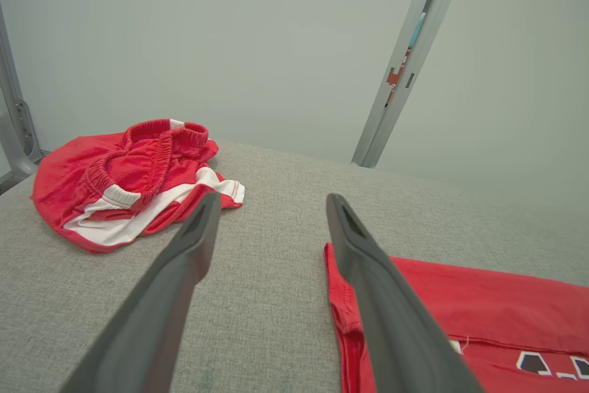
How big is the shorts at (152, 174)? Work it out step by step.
Physical size: about 18.4 cm
Edges: (39, 213), (217, 152)
Size in the image = sqrt((217 - 39)^2 + (213 - 152)^2) = 188 px
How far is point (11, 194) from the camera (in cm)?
28.1
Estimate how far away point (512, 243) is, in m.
0.318
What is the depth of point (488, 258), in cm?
28.3
